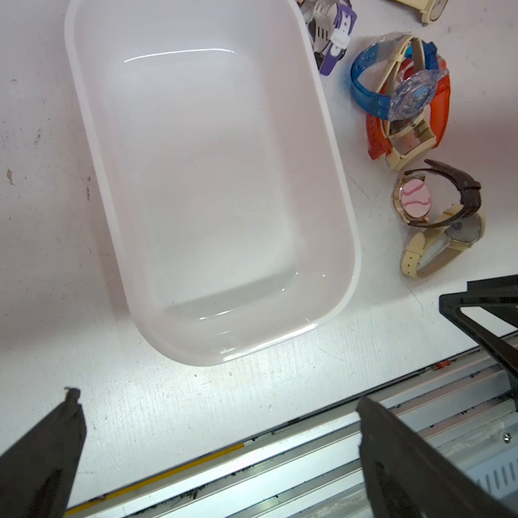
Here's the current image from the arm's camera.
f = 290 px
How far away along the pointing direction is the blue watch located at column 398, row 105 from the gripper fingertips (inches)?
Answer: ~8.6 in
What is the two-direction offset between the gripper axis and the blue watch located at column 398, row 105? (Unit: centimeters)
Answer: 15.9 cm right and 8.3 cm up
